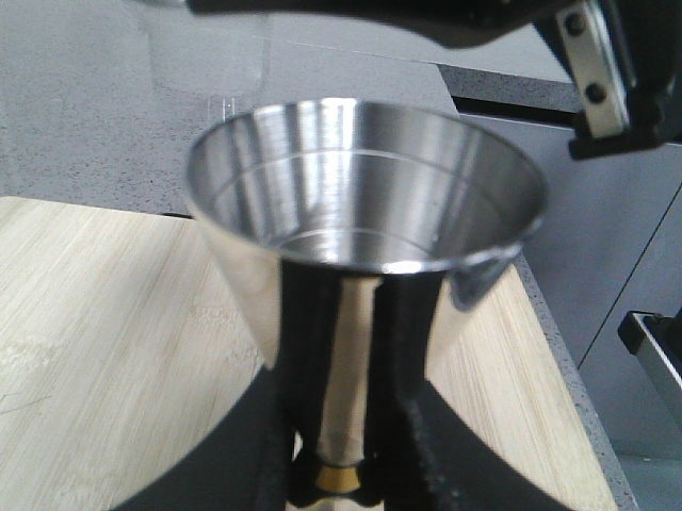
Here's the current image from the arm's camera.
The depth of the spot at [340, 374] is 7.4 centimetres.
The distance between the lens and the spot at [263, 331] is 7.8 centimetres.
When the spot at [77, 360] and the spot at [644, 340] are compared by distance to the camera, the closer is the spot at [77, 360].
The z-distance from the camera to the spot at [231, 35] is 65.4 centimetres.
